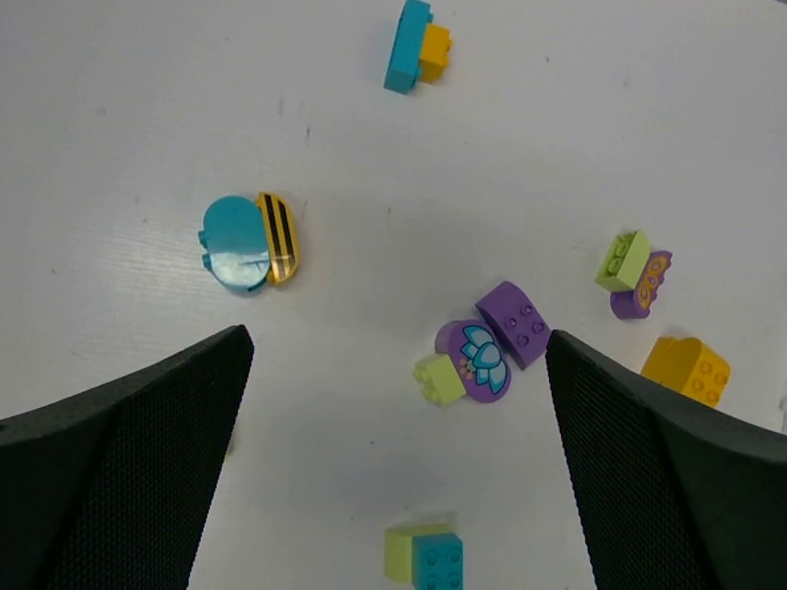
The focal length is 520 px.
Question: Could you estimate how far the purple brick at <629, 304> is from the camera? [centimeters] Leave out the unit.
Answer: 42.5

Question: Is the lime green brick at <435, 371> at a distance of less than 15 centimeters from the tips of the gripper fingers?
Answer: nope

Question: My fingers vs the purple brick at <629, 304>: how far apart, left to right? [centimeters]
Answer: 17.8 to the right

Question: How far from the tips of my gripper is the orange-yellow lego at <686, 367>? [centimeters] Leave out the unit.
Answer: 33.8

